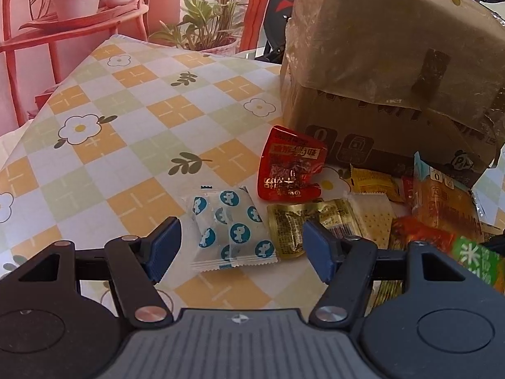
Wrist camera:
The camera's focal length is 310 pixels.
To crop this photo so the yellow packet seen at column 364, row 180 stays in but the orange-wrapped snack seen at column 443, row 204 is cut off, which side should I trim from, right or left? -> right
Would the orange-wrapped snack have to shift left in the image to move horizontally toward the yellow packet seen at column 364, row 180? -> yes
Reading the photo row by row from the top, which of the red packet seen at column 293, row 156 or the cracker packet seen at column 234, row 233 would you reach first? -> the red packet
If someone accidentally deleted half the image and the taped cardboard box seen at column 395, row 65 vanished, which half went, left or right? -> right
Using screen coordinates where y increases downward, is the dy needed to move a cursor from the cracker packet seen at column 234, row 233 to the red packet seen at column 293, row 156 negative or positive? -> negative
